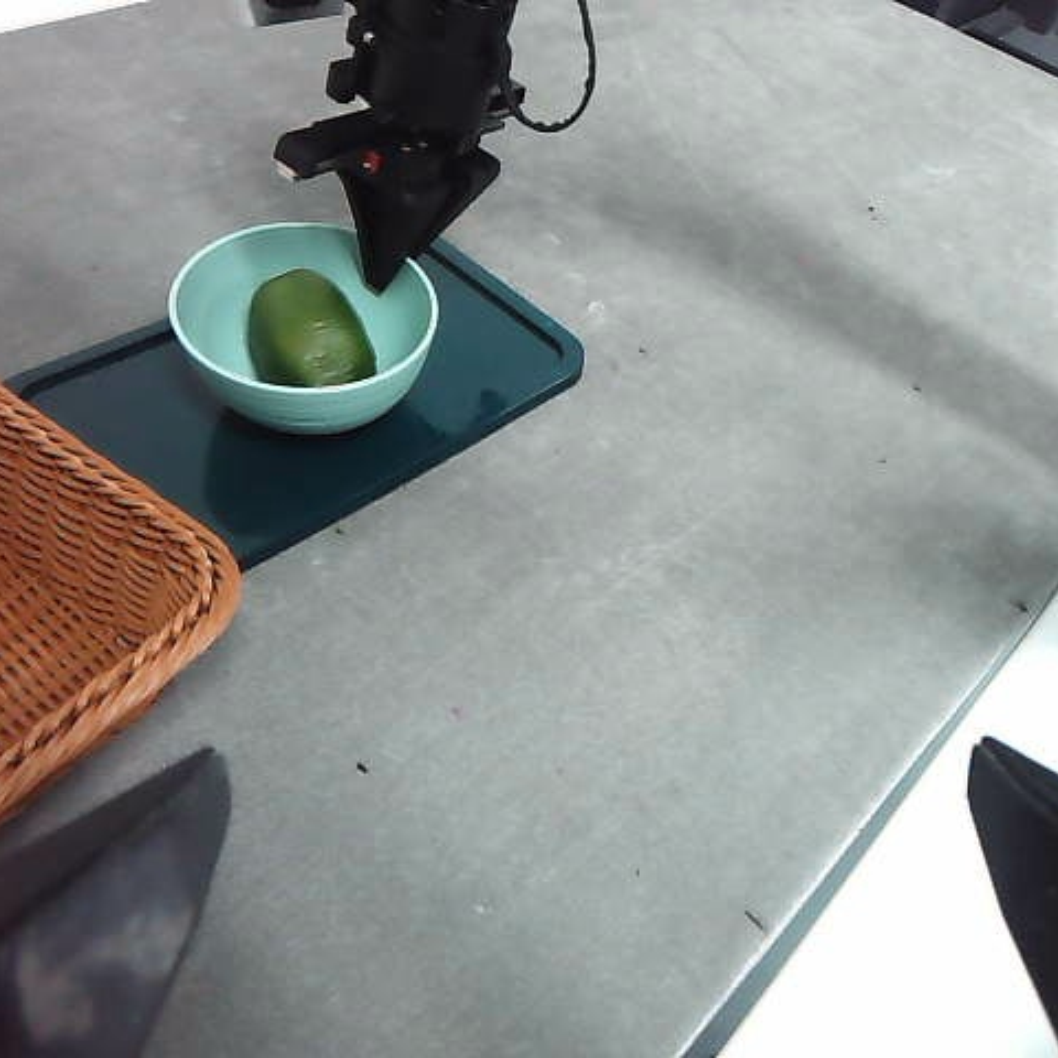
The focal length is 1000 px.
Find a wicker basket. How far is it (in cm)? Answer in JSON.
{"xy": [12, 574], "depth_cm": 42.4}
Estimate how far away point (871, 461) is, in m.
0.54
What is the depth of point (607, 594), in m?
0.46
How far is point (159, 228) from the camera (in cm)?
60.8
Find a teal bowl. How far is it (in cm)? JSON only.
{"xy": [353, 397], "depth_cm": 46.5}
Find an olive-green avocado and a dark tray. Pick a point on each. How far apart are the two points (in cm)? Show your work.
Olive-green avocado: pixel (309, 327), depth ≈ 48.6 cm
Dark tray: pixel (477, 375), depth ≈ 54.6 cm
Offset in the image plane ≈ 7.5 cm
Depth offset = 54.6 - 48.6 = 6.0 cm
Total distance = sqrt(offset in the image plane^2 + depth offset^2) = sqrt(7.5^2 + 6.0^2) = 9.6 cm
